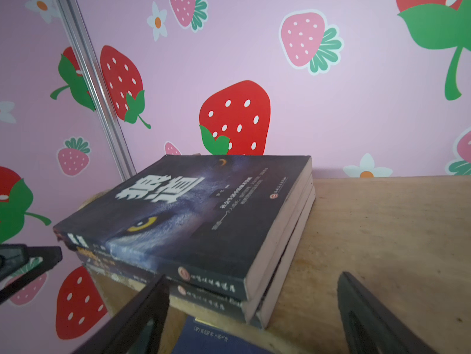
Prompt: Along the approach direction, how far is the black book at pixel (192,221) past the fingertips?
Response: 4.2 cm

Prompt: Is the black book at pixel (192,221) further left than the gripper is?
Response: yes

